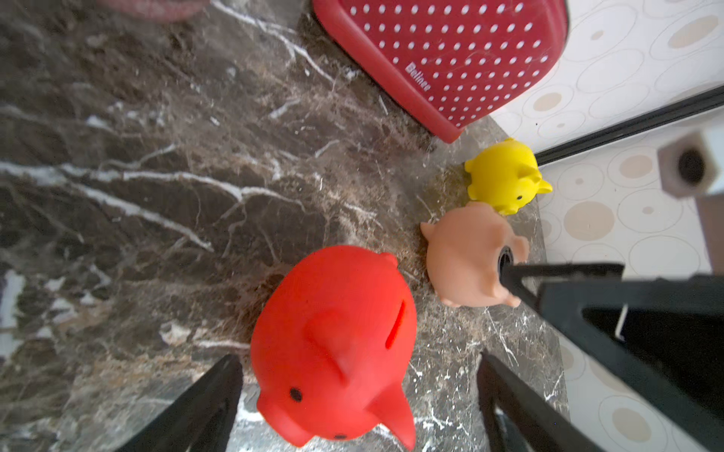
Which horizontal direction in the image must a gripper holding the red piggy bank at pixel 333,339 go to deliver it to the yellow piggy bank at pixel 509,181, left or right? Format: JSON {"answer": "right"}
If a vertical crop line were drawn between the yellow piggy bank at pixel 509,181 and the red piggy bank at pixel 333,339, which side, right or left, should you keep to retain the red piggy bank at pixel 333,339? Format: JSON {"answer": "left"}
Would the horizontal pixel coordinate of the centre be smaller than that of the peach piggy bank at pixel 473,243? Format: JSON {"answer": "yes"}
If I flick the peach piggy bank at pixel 473,243 sideways toward whichever left-or-right border of the image is closest, does it go right or left? Format: JSON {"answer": "right"}
Leaving out the nearer of the red piggy bank at pixel 333,339 and the peach piggy bank at pixel 473,243 to the camera, is the red piggy bank at pixel 333,339 the one left? Format: JSON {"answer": "no"}
Turn the image a quarter turn anticlockwise: which of the peach piggy bank at pixel 473,243 or the red piggy bank at pixel 333,339 is then nearer the right-hand edge? Format: JSON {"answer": "the red piggy bank"}
